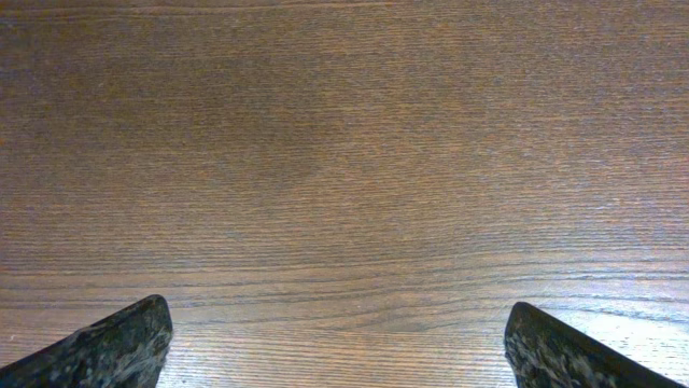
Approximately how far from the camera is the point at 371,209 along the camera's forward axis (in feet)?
0.600

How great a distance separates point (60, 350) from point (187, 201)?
0.137m

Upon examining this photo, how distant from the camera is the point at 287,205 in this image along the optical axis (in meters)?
0.187

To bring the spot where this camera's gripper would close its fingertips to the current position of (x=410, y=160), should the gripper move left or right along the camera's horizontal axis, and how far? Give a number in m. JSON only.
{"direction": "right", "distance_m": 0.035}

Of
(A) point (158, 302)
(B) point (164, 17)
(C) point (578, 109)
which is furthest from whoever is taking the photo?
(B) point (164, 17)

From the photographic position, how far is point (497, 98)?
0.175m

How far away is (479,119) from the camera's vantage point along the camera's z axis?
0.176 m

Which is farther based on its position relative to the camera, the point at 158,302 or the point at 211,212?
the point at 211,212

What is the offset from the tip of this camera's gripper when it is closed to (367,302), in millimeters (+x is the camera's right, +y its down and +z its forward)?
(13, 23, 89)

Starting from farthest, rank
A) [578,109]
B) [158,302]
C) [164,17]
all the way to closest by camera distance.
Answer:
1. [164,17]
2. [578,109]
3. [158,302]

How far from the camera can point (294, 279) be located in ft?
0.616

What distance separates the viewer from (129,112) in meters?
0.195

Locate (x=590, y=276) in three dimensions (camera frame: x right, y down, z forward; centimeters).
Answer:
(12.2, 4.1, 17.3)

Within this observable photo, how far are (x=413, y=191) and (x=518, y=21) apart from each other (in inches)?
3.92

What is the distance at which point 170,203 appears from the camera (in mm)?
194

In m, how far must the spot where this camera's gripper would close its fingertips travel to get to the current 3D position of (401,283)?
0.093

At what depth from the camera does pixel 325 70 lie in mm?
184

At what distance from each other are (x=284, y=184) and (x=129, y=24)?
12.7 cm

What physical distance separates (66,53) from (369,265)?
0.210 metres

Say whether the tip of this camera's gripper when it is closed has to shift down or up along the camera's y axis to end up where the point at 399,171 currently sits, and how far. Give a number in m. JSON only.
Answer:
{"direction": "up", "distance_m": 0.046}

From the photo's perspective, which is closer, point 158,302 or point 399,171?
point 158,302

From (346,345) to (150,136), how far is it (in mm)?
158

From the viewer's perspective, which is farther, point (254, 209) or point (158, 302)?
point (254, 209)

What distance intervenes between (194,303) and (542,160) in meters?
0.200

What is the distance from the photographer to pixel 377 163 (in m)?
0.182

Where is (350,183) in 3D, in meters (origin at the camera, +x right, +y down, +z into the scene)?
(0.003, -0.006, 0.184)

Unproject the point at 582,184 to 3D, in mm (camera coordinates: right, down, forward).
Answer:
(118, -5, 172)
